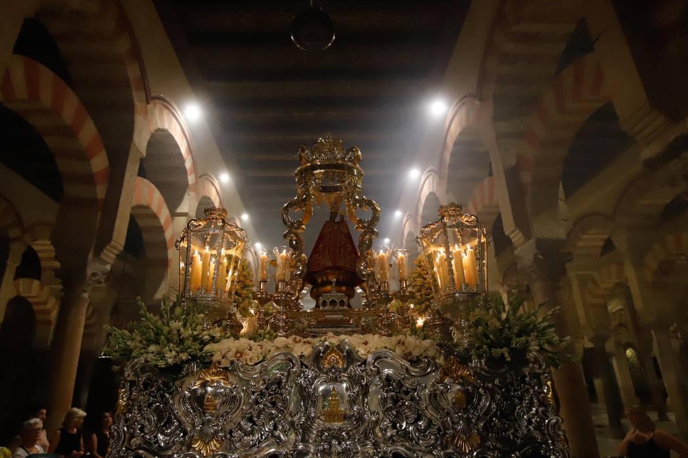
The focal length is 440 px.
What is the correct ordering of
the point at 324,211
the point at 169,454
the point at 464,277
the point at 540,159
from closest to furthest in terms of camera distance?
1. the point at 169,454
2. the point at 464,277
3. the point at 540,159
4. the point at 324,211

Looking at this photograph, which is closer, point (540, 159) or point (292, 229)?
point (292, 229)

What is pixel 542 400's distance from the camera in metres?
2.31

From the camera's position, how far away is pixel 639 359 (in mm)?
15261

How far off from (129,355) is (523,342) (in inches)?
85.8

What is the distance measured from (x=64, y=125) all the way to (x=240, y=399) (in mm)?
3891

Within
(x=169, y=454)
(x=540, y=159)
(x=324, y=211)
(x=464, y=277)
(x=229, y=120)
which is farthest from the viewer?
(x=324, y=211)

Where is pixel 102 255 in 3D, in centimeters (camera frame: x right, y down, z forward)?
(-257, 28, 453)

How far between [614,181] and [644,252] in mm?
1397

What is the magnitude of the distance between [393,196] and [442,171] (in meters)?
3.20

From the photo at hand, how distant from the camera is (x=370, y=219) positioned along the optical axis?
11.6 ft

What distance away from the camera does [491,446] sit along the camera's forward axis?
7.13 feet

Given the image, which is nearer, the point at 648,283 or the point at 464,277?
the point at 464,277

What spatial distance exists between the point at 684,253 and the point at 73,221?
10.3 m

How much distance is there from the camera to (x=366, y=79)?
6810mm

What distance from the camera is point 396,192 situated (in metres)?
9.98

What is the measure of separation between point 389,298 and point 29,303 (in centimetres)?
1026

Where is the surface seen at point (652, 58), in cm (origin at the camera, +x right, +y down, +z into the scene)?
(220, -121, 326)

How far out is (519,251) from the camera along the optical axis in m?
5.03

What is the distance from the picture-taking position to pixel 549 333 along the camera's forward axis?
2.39 meters

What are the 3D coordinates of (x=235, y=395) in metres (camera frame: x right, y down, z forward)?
(-0.60, 0.91, 2.32)

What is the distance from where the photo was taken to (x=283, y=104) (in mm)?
7203

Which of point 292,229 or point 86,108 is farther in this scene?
point 86,108
